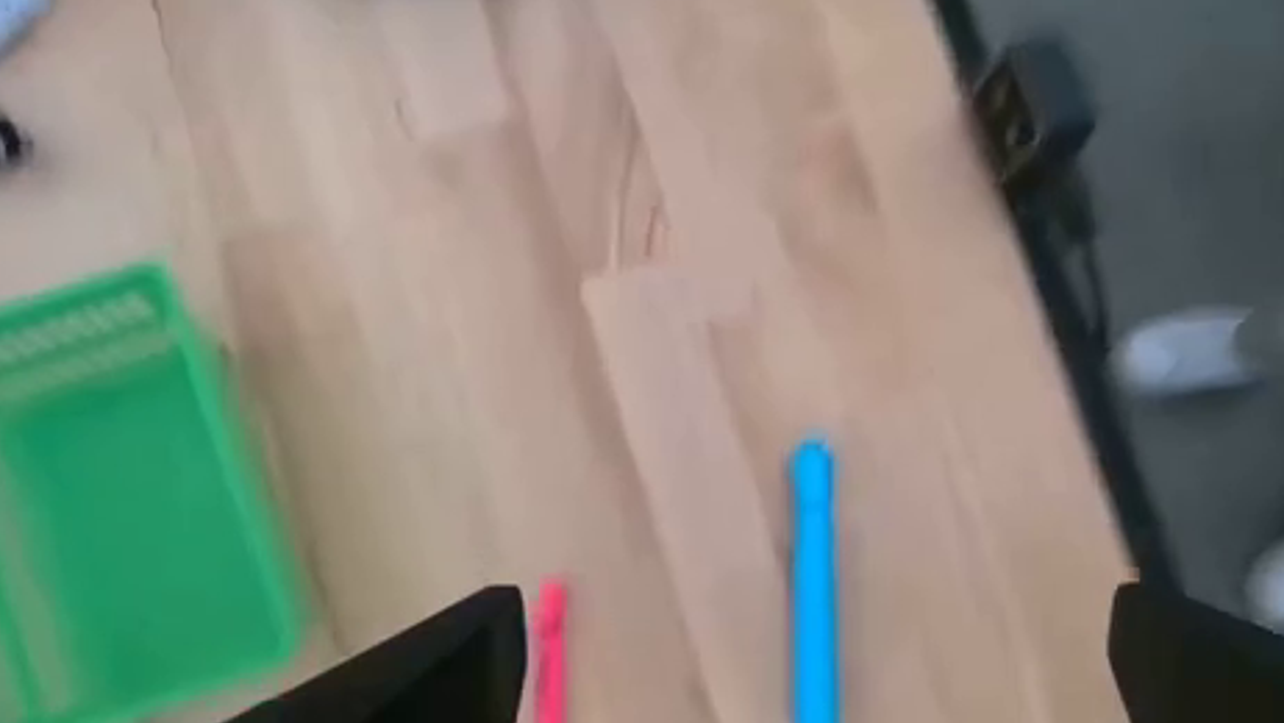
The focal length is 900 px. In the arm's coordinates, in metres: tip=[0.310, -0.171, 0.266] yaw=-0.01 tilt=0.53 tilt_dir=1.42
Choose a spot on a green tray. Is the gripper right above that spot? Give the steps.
Green tray: at (93, 563)
Where the gripper would land: (719, 634)
Offset right in the picture ≈ -0.252 m
Offset up in the picture ≈ 0.028 m
Picture right, in the arm's axes = (cos(yaw), sin(yaw)) = (cos(-0.01), sin(-0.01)) = (1.000, -0.010)
Picture up, in the arm's axes = (-sin(yaw), cos(yaw)) = (0.010, 1.000)
Move = offset right × picture right + offset up × picture up = -0.252 × (1.000, -0.010) + 0.028 × (0.010, 1.000) = (-0.252, 0.031) m
Goal = tip + move = (0.310, -0.171) + (-0.252, 0.031) = (0.058, -0.140) m
Length of the move = √((-0.252)² + 0.031²) = 0.254 m
Lined up (within 0.02 m)? 0.254 ≥ 0.02, so no
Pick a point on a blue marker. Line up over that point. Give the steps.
Blue marker: at (810, 465)
Where the gripper would land: (719, 634)
Offset right in the picture ≈ 0.037 m
Offset up in the picture ≈ 0.071 m
Picture right, in the arm's axes = (cos(yaw), sin(yaw)) = (cos(-0.01), sin(-0.01)) = (1.000, -0.010)
Picture up, in the arm's axes = (-sin(yaw), cos(yaw)) = (0.010, 1.000)
Move = offset right × picture right + offset up × picture up = 0.037 × (1.000, -0.010) + 0.071 × (0.010, 1.000) = (0.038, 0.071) m
Goal = tip + move = (0.310, -0.171) + (0.038, 0.071) = (0.348, -0.100) m
Length of the move = √(0.038² + 0.071²) = 0.081 m
Already lined up (within 0.02 m)? 0.081 ≥ 0.02, so no
